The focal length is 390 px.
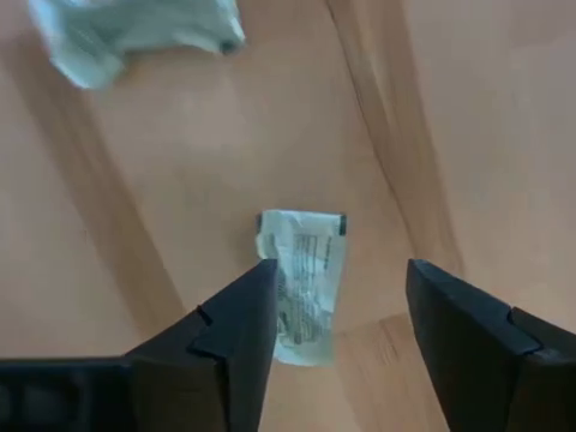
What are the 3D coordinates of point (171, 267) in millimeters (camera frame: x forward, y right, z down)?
(138, -40, 18)

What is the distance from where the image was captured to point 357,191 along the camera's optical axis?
13.0 centimetres

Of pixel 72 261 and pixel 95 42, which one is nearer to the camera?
pixel 95 42

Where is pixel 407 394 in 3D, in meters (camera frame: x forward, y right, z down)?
(0.149, 0.047, 0.069)

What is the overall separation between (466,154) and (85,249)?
132mm

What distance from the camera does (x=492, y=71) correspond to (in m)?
0.119

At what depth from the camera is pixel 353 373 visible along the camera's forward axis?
0.147 m

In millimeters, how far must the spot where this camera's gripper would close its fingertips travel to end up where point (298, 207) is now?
35

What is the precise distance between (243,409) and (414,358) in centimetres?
9.2

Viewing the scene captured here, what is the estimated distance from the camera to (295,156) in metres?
0.128

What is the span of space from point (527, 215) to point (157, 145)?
0.127 m

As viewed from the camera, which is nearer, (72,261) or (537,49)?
(537,49)

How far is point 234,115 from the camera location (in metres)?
0.125

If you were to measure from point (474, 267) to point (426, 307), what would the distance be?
0.058m

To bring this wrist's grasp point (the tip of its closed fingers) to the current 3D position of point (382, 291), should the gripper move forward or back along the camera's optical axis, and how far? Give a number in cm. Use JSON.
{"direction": "forward", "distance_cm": 3.0}

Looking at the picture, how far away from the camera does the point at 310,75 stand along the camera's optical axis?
0.398 ft

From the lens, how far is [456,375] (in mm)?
76

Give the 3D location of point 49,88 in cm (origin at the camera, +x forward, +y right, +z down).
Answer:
(12.4, -7.3, -3.9)

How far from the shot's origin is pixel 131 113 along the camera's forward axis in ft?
0.412

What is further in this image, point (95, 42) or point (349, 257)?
point (349, 257)

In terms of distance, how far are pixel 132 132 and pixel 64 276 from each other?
5.6cm

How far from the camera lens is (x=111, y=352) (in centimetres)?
14.7

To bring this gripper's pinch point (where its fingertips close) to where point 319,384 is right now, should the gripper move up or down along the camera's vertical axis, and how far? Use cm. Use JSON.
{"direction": "down", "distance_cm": 4.6}

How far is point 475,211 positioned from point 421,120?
1.46 inches

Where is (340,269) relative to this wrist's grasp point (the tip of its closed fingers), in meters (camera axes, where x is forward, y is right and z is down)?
(0.027, 0.000, 0.000)
